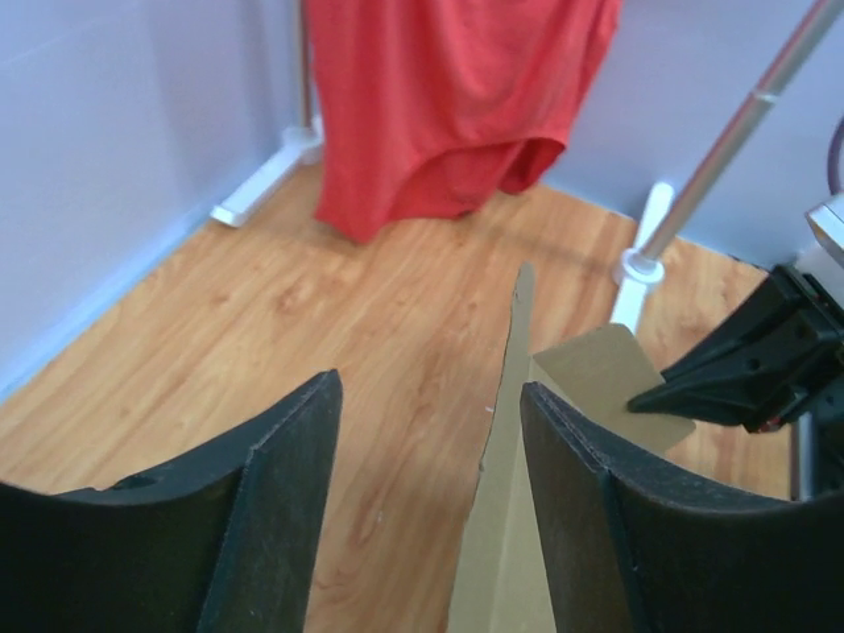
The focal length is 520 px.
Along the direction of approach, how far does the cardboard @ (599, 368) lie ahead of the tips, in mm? About 113 millimeters
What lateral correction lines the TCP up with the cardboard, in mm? 109 millimeters to the right
